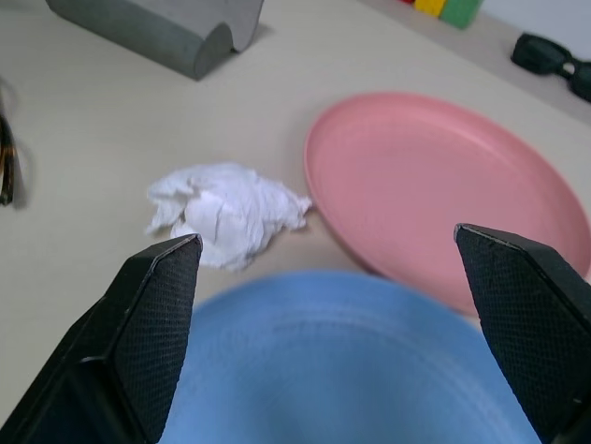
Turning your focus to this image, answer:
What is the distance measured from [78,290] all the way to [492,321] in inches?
7.01

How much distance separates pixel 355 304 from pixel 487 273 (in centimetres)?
10.3

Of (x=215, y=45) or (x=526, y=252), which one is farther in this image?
(x=215, y=45)

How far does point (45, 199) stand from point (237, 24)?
24.7cm

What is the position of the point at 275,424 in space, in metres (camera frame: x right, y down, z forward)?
(-0.009, 0.087, 0.156)

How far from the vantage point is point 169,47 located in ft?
0.97

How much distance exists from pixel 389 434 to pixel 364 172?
6.56 inches

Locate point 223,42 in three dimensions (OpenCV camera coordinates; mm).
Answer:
(-63, -156, 318)

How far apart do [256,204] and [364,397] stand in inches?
4.36

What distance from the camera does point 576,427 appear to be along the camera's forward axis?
0.200 feet

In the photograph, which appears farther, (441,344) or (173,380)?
(441,344)

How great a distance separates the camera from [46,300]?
6.77 inches

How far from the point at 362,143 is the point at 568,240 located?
0.16 meters

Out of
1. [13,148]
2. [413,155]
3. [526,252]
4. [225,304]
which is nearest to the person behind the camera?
[526,252]

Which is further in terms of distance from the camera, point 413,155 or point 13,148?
point 413,155

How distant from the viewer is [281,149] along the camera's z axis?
27.2cm

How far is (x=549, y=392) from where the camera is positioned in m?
0.07

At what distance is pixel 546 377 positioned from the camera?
0.221 feet

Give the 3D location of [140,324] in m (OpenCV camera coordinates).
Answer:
(-0.028, 0.018, 0.065)

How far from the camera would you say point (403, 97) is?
31.0 centimetres

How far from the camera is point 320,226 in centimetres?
23.0

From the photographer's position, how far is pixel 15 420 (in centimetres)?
5.0

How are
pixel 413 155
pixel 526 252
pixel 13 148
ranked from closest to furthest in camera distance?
1. pixel 526 252
2. pixel 13 148
3. pixel 413 155
